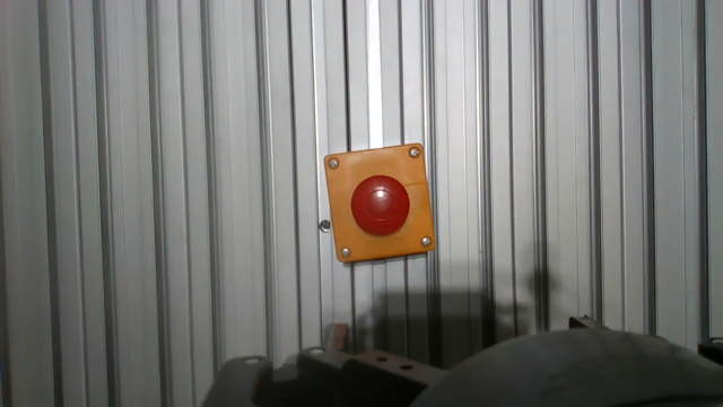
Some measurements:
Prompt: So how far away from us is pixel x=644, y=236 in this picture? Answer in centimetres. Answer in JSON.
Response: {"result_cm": 42.5}

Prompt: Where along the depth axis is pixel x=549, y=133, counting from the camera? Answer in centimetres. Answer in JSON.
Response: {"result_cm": 42.3}

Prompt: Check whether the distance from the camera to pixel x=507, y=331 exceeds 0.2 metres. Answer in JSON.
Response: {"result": true}

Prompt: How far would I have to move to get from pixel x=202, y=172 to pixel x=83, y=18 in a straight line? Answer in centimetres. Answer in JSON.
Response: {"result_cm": 16.0}

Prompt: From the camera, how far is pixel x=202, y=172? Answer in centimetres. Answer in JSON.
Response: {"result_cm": 42.5}

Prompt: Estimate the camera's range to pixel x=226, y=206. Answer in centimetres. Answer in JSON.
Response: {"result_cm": 42.5}

